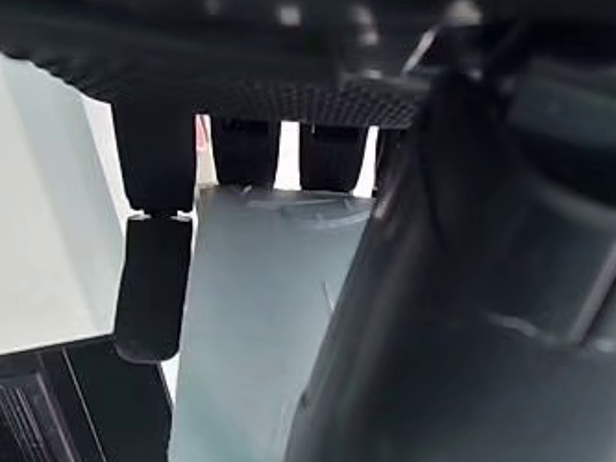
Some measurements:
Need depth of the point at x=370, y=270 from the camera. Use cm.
6.4 centimeters
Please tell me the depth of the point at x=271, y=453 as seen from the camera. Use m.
0.106 meters
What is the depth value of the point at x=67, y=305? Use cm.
48.5 centimeters
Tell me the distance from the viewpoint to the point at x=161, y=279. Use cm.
13.8 centimeters
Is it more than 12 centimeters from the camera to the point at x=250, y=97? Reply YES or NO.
NO
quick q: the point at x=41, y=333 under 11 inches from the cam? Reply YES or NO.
NO
